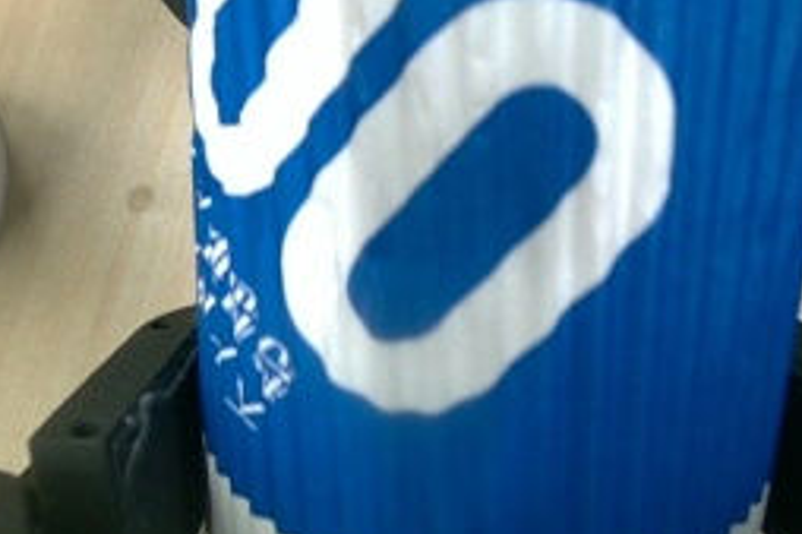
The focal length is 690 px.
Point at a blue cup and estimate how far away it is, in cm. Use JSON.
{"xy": [516, 102], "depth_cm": 4.4}
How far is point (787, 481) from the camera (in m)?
0.074
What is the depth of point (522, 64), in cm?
4.3
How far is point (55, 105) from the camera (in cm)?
16.4
